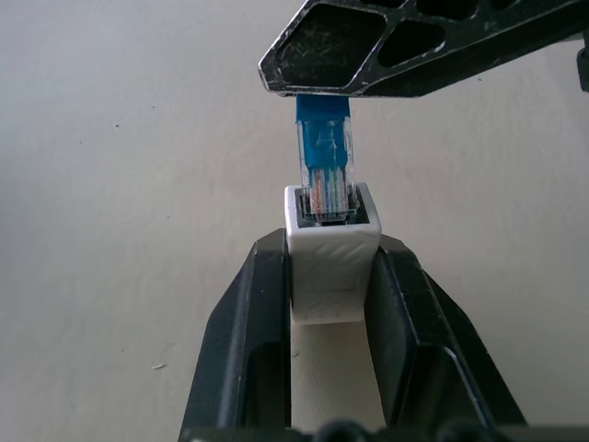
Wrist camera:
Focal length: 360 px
the point at (x=95, y=399) or the point at (x=556, y=156) farther away = point at (x=556, y=156)
the point at (x=306, y=345) depth (from camera) (inches) = 4
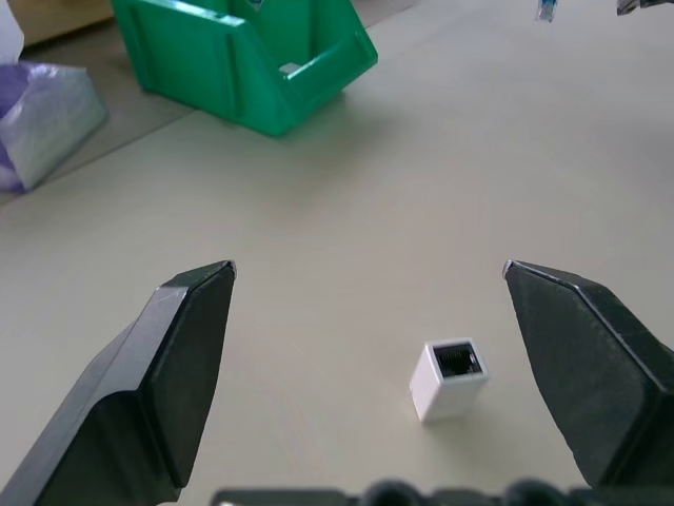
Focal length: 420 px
the point at (x=224, y=325) or the point at (x=577, y=344) farther away = point at (x=224, y=325)
the point at (x=76, y=160) depth (from camera) (inches) = 11
